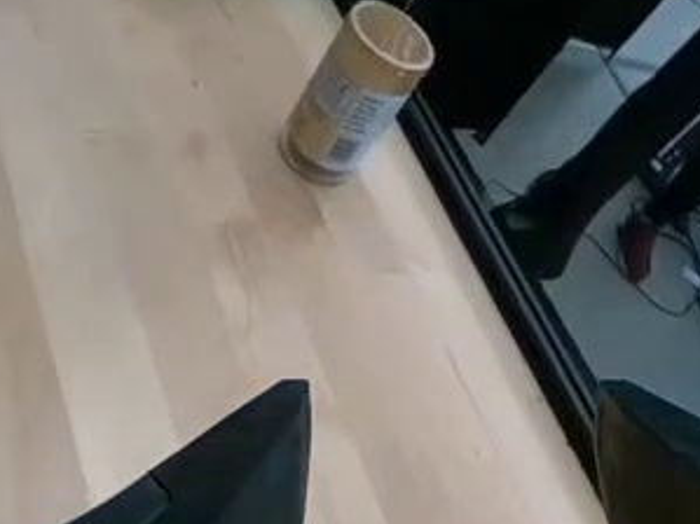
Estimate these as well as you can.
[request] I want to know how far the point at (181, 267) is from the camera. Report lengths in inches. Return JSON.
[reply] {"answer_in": 17}
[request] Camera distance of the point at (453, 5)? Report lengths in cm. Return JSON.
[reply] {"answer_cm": 173}
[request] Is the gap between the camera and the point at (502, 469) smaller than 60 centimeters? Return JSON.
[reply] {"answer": true}
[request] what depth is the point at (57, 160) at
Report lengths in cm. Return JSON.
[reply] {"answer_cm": 43}
